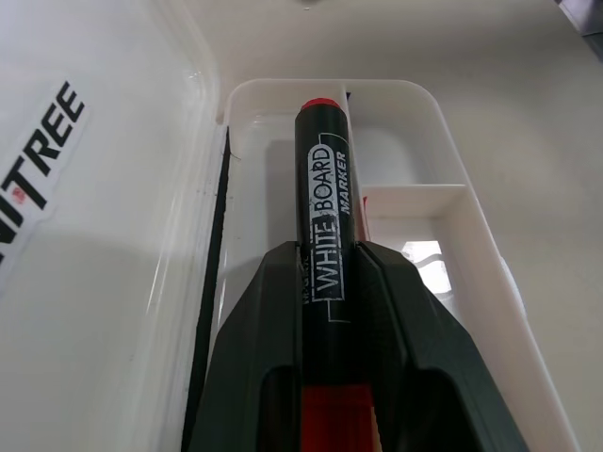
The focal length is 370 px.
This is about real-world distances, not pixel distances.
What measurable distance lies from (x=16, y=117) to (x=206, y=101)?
81 millimetres

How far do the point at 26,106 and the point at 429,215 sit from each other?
0.121 metres

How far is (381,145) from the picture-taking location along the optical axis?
0.152 m

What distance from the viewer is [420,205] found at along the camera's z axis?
0.131m

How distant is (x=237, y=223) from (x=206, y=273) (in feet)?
0.066

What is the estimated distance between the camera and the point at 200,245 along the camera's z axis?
0.115 metres

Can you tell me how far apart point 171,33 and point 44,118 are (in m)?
0.081

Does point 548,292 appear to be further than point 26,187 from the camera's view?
Yes

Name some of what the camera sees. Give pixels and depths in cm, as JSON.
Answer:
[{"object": "divider wall", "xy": [415, 193], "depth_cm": 12.7}]

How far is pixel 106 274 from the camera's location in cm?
9.2

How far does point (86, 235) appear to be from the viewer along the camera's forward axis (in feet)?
0.296

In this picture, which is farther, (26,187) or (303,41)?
(303,41)

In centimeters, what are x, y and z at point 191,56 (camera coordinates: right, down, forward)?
(-4.7, -7.4, 16.0)

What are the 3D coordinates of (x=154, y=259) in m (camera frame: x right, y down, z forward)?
(-0.041, 0.009, 0.105)

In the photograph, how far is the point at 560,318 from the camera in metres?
0.108

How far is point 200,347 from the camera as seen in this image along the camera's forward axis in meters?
0.099

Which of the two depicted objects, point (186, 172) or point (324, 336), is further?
point (186, 172)

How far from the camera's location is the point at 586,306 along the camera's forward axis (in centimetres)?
11.1
